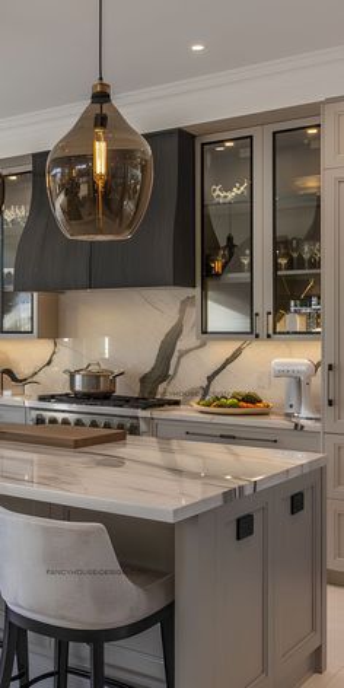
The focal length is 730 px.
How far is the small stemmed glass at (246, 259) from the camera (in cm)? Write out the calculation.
Edges: (246, 248), (245, 272)
Physical size ≈ 15.4 cm
Apparent size = sqrt((246 - 245)^2 + (272 - 248)^2) = 24 px
Depth = focal length * physical size / apparent size = 730 * 15.4 / 24 = 468.4 cm
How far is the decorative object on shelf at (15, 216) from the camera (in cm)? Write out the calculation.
Edges: (2, 216), (27, 216)
Physical size ≈ 19.5 cm
Apparent size = 27 - 2 = 25 px
Depth = focal length * physical size / apparent size = 730 * 19.5 / 25 = 569.4 cm
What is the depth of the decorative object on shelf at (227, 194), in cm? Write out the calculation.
Edges: (210, 192), (248, 186)
Physical size ≈ 24.3 cm
Apparent size = sqrt((248 - 210)^2 + (192 - 186)^2) = 38 px
Depth = focal length * physical size / apparent size = 730 * 24.3 / 38 = 466.8 cm
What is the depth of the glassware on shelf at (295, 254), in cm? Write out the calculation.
Edges: (294, 238), (294, 270)
Physical size ≈ 19.4 cm
Apparent size = 270 - 238 = 32 px
Depth = focal length * physical size / apparent size = 730 * 19.4 / 32 = 442.6 cm
